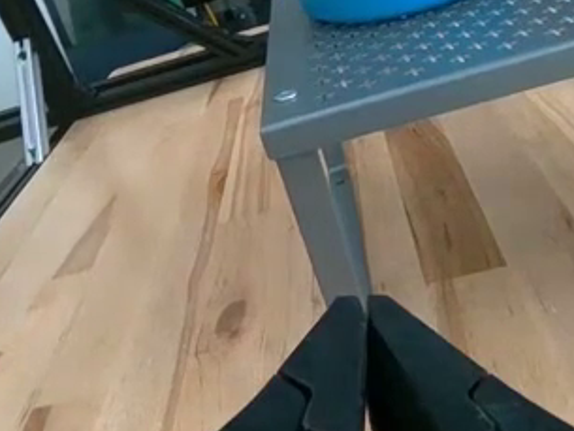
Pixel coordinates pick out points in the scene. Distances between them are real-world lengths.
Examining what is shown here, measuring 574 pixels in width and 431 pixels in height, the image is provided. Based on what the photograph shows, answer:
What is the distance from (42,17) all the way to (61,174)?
0.204 metres

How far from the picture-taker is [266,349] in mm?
320

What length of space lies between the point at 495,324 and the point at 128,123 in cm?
53.0

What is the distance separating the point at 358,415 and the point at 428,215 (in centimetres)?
32.4

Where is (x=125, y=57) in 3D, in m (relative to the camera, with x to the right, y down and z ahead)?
(-0.226, -0.222, 0.865)

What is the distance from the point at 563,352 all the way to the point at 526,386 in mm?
24

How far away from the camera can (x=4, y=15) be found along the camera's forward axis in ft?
2.283

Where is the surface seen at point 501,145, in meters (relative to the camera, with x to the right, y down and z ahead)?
(0.149, -0.048, 0.421)

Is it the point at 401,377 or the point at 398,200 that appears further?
the point at 398,200

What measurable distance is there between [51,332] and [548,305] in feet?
0.977

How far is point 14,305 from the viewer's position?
43.8cm

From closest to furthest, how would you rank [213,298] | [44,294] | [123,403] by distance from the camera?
[123,403] < [213,298] < [44,294]

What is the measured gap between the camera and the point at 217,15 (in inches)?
44.52

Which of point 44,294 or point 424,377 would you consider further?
point 44,294

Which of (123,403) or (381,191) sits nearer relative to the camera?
(123,403)

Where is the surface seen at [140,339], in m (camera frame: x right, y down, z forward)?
(-0.086, 0.073, 0.361)

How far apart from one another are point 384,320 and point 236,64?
0.688 metres

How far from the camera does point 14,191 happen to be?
633mm

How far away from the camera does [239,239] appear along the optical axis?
420 millimetres

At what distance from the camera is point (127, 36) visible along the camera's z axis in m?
0.857

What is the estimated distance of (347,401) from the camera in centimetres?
6.6

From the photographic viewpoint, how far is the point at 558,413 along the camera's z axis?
9.32 inches

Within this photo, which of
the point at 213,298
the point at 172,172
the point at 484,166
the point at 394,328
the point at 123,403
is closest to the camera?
the point at 394,328
